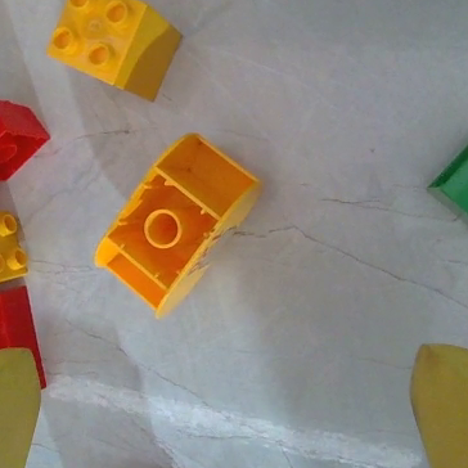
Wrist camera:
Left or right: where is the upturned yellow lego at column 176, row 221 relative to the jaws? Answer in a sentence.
Relative to the end effector, the upturned yellow lego at column 176, row 221 falls on the left.
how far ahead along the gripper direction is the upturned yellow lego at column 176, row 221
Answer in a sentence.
In the gripper's forward direction, the gap from the tips to the upturned yellow lego at column 176, row 221 measures 7.9 cm.
